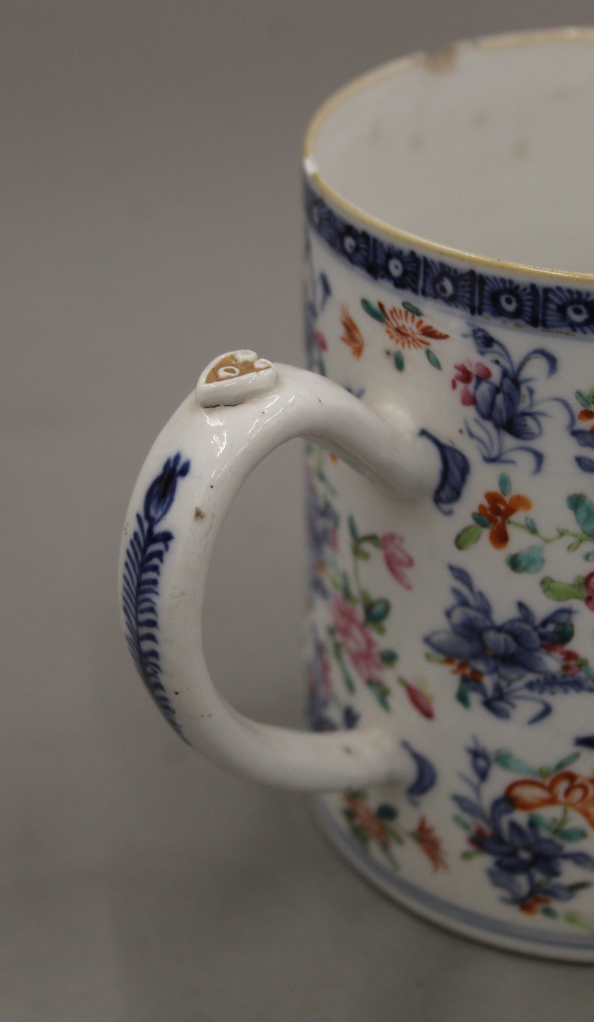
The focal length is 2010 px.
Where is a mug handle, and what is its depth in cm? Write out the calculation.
Position in the image: (187, 544)
Opposite edges: (236, 771), (251, 354)
Span in the image = sqrt((251 - 236)**2 + (771 - 354)**2) = 417 px
Physical span ~ 7.5 cm
Depth = focal length * physical span / span in the image = 2010 * 7.5 / 417 = 36.2 cm
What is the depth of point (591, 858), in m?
0.413
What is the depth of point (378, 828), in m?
0.438
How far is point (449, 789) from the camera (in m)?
0.417
